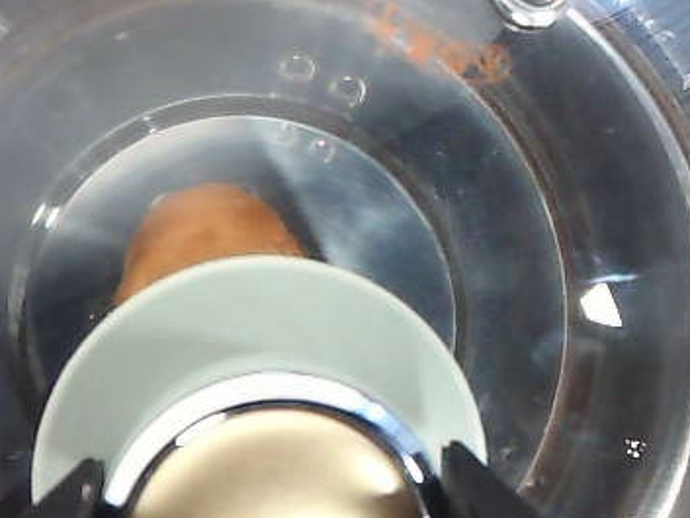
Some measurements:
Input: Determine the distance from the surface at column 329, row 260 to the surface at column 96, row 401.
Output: 15.5 cm
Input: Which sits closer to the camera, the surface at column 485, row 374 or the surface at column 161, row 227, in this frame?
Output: The surface at column 161, row 227
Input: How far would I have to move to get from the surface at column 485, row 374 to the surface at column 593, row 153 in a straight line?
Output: 8.0 cm
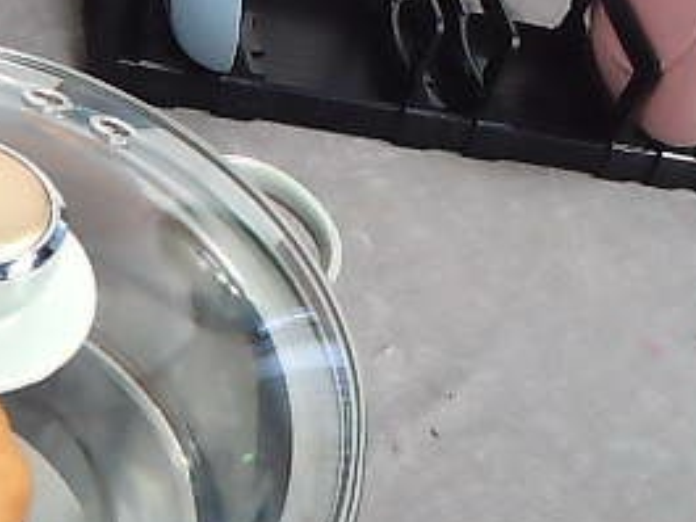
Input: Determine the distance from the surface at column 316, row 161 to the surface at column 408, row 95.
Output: 7.0 cm
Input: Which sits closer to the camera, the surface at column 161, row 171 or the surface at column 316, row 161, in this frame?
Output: The surface at column 161, row 171
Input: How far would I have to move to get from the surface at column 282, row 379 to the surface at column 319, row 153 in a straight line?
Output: 30.2 cm
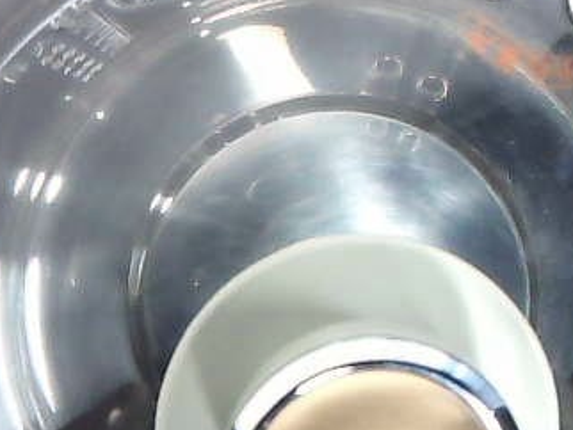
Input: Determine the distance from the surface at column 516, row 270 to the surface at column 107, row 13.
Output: 15.6 cm
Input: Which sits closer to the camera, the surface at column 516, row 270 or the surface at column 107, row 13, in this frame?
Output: The surface at column 107, row 13
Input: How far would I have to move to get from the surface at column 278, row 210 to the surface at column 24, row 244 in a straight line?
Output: 7.8 cm
